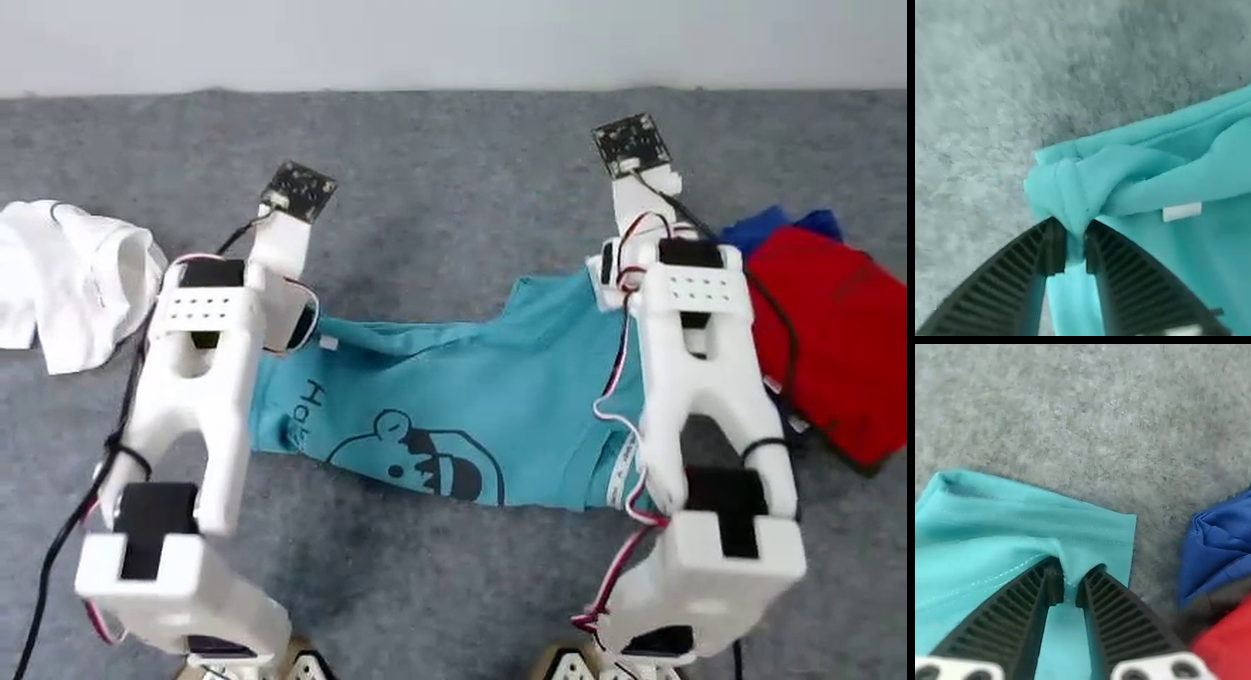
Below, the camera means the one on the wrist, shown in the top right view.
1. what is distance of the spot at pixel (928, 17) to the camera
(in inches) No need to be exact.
7
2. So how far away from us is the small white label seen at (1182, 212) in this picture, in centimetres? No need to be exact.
14
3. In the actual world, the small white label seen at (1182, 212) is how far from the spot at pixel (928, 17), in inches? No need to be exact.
6
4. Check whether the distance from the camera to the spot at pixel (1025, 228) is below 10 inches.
yes
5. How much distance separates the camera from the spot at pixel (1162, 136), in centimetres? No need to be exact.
15
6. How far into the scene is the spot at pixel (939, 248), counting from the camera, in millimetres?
177
